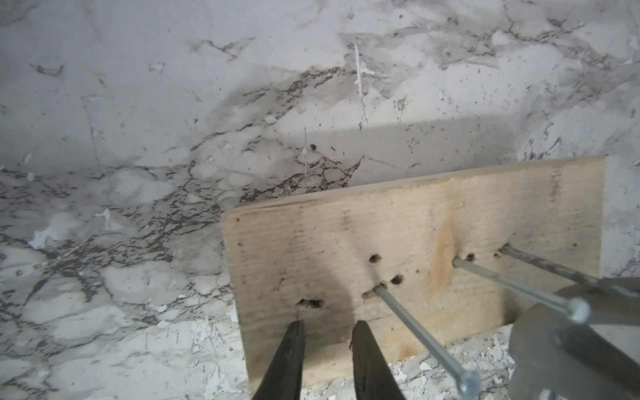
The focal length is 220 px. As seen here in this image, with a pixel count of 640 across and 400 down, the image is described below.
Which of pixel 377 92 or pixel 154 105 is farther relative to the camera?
pixel 377 92

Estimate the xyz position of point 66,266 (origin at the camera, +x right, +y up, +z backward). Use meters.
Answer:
(-0.131, -0.030, -0.114)

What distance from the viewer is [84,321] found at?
0.383 ft

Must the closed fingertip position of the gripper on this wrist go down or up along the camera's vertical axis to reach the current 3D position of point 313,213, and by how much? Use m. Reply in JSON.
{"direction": "up", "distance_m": 0.047}

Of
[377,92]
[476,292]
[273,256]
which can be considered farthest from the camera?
[377,92]

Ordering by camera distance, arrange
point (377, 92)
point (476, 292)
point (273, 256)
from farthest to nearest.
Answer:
point (377, 92) > point (476, 292) > point (273, 256)

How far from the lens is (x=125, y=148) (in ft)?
0.38

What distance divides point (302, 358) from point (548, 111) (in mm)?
226

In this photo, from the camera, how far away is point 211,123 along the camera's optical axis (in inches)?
4.85

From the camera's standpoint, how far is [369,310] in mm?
98

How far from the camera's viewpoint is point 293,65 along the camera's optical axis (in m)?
0.13

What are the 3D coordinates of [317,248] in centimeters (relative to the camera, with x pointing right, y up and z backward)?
(-0.2, -1.6, -8.9)

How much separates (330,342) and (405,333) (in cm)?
3.6

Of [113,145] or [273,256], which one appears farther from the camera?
[113,145]

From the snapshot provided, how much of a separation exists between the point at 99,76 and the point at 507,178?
0.20 m

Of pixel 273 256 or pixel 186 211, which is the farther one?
pixel 186 211

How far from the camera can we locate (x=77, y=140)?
11.2 centimetres

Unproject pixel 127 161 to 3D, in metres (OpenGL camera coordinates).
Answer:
(-0.102, 0.020, -0.117)

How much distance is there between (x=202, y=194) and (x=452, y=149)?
0.16 m

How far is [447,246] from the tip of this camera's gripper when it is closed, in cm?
6.5

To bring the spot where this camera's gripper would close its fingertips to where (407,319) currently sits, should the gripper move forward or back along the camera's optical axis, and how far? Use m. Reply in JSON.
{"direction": "back", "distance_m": 0.017}

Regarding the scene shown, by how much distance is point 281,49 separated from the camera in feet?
0.42

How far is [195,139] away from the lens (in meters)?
0.12

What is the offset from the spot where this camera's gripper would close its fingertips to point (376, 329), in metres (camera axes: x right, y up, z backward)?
(0.023, -0.002, -0.005)

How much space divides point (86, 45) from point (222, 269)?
12.5 cm

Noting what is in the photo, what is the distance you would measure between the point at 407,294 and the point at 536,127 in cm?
16.2

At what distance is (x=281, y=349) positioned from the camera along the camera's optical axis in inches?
2.99
